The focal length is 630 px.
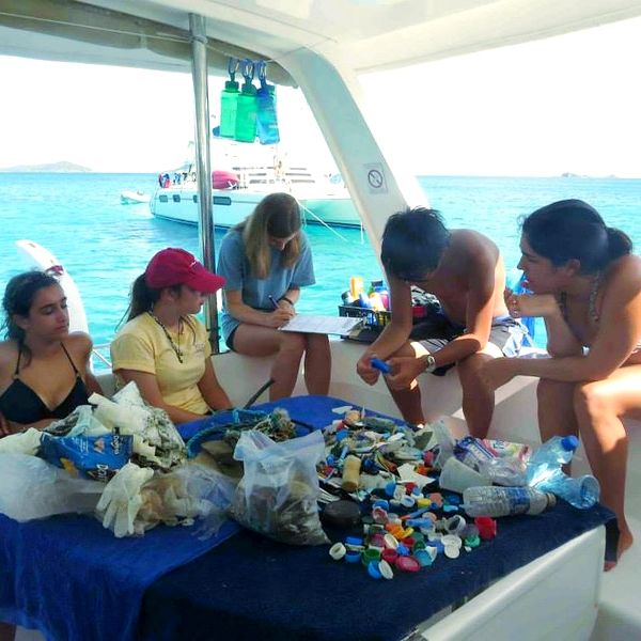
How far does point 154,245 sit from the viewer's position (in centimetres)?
1900

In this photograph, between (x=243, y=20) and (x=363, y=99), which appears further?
(x=363, y=99)

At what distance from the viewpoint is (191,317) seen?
230 centimetres

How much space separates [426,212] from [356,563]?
1331 millimetres

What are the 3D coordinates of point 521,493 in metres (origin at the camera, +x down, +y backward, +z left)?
(0.36, -1.29, -0.42)

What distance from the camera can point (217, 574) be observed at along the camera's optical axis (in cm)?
109

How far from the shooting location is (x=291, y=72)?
3.35m

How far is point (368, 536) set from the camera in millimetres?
1188

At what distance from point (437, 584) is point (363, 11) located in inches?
94.3

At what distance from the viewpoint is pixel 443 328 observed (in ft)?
8.83

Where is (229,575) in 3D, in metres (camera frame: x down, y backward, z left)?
(0.44, -1.08, 0.16)

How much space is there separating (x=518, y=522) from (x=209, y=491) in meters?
0.64

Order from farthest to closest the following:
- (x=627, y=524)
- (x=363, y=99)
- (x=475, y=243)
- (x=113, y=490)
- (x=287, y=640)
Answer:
(x=363, y=99), (x=475, y=243), (x=627, y=524), (x=113, y=490), (x=287, y=640)

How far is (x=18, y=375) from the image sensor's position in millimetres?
1922

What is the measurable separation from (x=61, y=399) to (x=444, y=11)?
2110 mm

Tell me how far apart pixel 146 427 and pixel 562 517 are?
0.89m

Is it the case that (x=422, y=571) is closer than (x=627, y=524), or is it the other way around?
(x=422, y=571)

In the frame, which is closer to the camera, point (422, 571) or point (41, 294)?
point (422, 571)

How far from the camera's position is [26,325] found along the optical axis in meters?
1.93

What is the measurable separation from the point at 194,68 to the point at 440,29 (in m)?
1.11

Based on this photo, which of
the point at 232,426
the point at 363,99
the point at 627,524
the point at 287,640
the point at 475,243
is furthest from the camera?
the point at 363,99

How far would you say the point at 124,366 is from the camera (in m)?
2.02

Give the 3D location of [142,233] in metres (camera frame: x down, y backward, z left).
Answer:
(-2.86, -20.59, 5.84)
